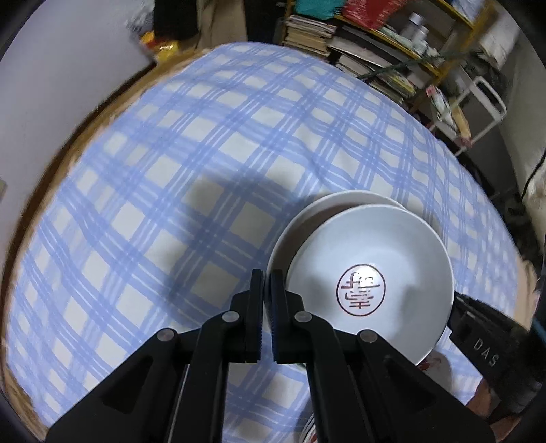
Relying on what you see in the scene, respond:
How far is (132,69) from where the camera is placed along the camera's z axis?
0.648m

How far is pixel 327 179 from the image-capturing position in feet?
0.649

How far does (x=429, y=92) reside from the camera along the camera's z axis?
537 millimetres

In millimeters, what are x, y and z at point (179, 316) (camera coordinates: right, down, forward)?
(-72, 75, 144)

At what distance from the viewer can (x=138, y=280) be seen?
148mm

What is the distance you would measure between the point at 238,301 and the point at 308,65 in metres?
0.358

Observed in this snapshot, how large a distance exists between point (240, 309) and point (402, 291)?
0.135 meters

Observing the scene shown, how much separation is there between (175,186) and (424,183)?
0.964 ft

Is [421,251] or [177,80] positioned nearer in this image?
[421,251]

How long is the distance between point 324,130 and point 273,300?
20.2 centimetres

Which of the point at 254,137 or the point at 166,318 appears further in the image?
the point at 254,137

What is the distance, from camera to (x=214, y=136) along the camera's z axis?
193 mm

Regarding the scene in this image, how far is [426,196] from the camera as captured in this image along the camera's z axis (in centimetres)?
21.4

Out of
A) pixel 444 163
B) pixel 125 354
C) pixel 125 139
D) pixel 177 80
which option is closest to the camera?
pixel 125 354

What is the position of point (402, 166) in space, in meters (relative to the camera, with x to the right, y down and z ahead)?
(0.170, -0.072, 0.226)

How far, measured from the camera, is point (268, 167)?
189mm

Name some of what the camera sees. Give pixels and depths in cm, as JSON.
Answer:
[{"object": "inner bowl", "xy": [372, 273], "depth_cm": 15.0}, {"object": "outer white bowl", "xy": [328, 208], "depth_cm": 14.2}]

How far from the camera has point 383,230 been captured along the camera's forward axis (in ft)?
0.452
